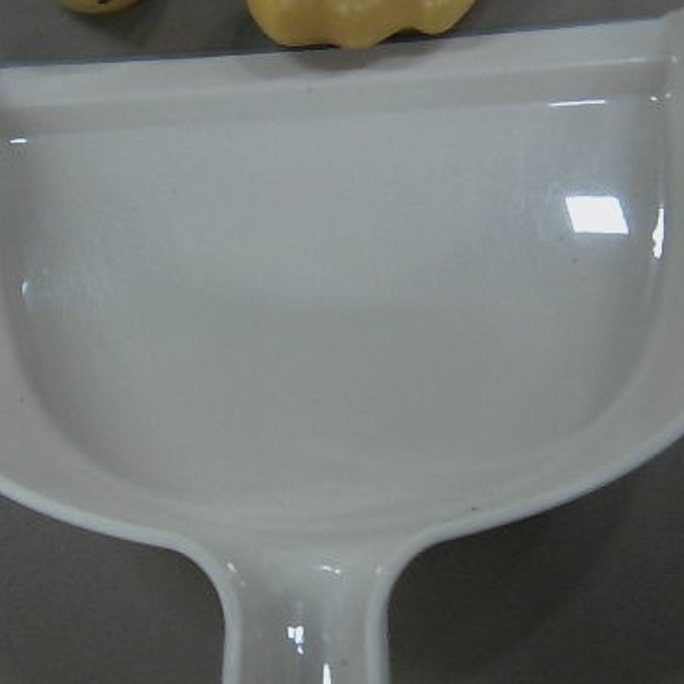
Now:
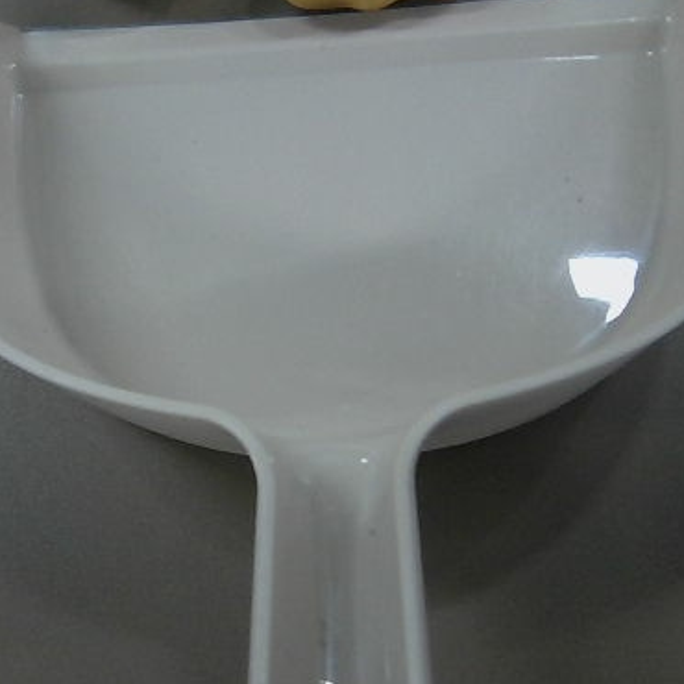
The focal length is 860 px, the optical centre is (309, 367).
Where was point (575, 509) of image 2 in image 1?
[561, 596]
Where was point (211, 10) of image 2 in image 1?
[193, 42]
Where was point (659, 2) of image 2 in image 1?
[664, 40]
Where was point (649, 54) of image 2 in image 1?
[653, 99]
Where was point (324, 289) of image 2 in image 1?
[308, 355]
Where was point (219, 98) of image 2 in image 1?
[200, 143]
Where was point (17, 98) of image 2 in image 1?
out of view
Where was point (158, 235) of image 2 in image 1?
[137, 294]
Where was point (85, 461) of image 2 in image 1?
[64, 536]
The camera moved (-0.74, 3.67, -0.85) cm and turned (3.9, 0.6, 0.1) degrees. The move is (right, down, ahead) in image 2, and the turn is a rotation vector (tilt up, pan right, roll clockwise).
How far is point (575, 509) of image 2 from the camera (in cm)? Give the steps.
Same point in image 1: (561, 596)
Lens distortion: small
Without the rotation = (561, 596) rotated by (-3.9, -0.6, -0.1) degrees = (557, 659)
Disparity in y = 659 - 509 = 150 px
Pixels from centre = 659 - 367 = 292 px
Depth = (focal length × move down - pixels from centre × move ahead) / disparity = (860 × 3.67 - 292 × (-0.85)) / 150 = (3156.2 - (-248.2)) / 150 = 3404.4 / 150 = 22.7 cm
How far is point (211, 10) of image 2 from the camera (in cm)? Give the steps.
Same point in image 1: (193, 42)
Lens distortion: small
Without the rotation = (193, 42) rotated by (-3.9, -0.6, -0.1) degrees = (186, 107)
Disparity in y = 107 - 10 = 97 px
Pixels from centre = 107 - 367 = -260 px
Depth = (focal length × move down - pixels from centre × move ahead) / disparity = (860 × 3.67 - (-260) × (-0.85)) / 97 = (3156.2 - 221) / 97 = 2935.2 / 97 = 30.3 cm
